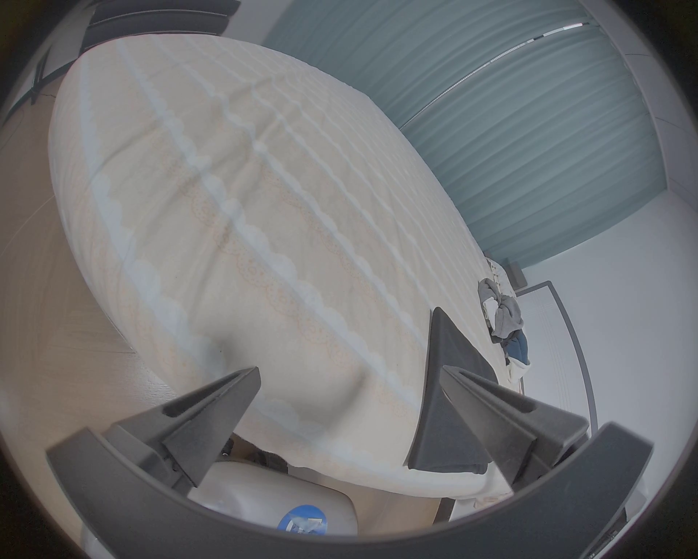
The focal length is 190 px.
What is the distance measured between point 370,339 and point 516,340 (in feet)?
2.79

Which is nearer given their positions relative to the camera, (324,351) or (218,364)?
(218,364)

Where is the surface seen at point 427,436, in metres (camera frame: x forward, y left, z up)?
(0.152, -0.083, -0.163)

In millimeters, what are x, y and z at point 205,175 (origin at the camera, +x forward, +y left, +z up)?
(113, 110, 81)

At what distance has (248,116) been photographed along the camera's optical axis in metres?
0.16

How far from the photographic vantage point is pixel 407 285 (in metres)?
0.25

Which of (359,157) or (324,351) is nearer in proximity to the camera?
(324,351)

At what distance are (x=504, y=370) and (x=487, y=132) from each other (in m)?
1.53

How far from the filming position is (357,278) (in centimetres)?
18.4

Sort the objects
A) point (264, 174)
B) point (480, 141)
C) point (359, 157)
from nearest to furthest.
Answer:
point (264, 174) < point (359, 157) < point (480, 141)

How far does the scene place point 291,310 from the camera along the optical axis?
0.13m

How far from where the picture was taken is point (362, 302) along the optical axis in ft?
0.58

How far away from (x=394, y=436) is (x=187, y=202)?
0.823ft

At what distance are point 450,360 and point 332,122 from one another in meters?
0.47

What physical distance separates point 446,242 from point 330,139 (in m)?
0.40

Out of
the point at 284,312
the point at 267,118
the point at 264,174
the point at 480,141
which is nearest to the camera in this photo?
the point at 284,312

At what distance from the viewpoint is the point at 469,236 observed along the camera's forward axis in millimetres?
1007

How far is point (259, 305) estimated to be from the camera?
4.45 inches

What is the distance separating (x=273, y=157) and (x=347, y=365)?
0.692 feet

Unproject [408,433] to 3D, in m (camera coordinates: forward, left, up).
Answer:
(0.149, -0.059, -0.151)

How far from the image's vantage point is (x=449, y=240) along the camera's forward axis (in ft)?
1.78

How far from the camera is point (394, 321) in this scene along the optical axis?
199 mm

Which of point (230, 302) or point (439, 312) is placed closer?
point (230, 302)
